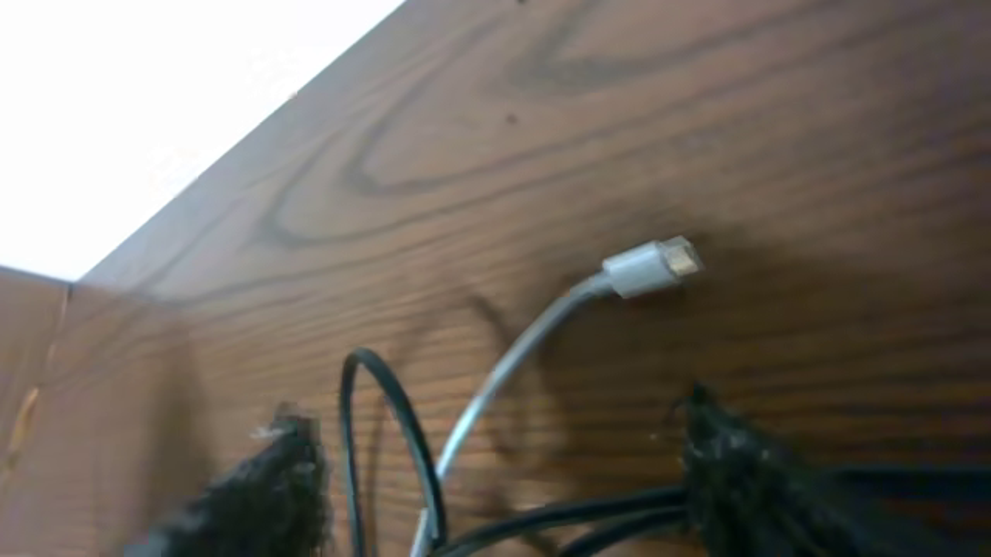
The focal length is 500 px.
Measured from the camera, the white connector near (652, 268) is 0.14 m away.
